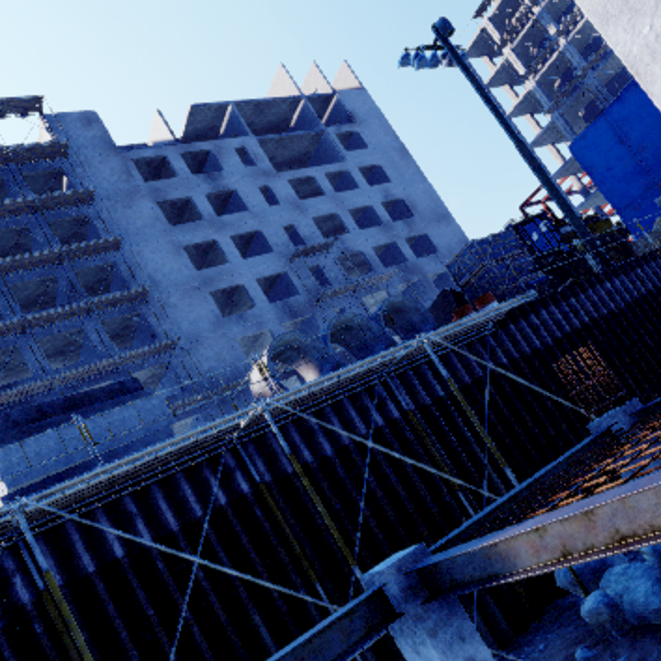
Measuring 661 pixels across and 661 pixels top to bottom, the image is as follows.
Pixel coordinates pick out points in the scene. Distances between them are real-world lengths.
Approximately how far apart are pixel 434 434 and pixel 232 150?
1672 inches

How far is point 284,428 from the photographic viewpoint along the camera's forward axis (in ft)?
38.4

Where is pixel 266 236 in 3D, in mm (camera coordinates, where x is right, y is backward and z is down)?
(-5082, -47825, -6878)

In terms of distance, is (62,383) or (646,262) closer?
(646,262)

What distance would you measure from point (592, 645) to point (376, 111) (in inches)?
2342

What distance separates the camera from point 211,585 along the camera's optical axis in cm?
944

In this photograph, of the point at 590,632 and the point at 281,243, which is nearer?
the point at 590,632

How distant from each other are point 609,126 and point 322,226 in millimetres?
25837

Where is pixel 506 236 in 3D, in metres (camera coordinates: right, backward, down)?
(5.55, -20.04, -2.79)

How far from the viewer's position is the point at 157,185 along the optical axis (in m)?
45.7

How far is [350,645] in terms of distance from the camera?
5758 mm

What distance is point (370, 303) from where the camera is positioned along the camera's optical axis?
53.3 meters

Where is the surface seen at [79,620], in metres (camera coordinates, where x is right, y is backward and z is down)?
(-3.81, -8.27, 4.39)

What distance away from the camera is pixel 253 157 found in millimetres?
51777

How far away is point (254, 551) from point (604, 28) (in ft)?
29.4

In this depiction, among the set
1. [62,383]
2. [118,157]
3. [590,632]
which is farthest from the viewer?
[118,157]

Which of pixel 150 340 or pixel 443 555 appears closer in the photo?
pixel 443 555

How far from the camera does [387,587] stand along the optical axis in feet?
20.3

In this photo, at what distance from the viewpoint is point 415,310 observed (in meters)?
16.1

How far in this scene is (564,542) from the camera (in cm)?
469

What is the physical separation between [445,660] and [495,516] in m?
2.14

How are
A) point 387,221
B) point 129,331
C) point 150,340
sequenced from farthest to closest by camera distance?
point 387,221 > point 129,331 > point 150,340

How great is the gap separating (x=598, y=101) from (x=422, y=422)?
58696 millimetres
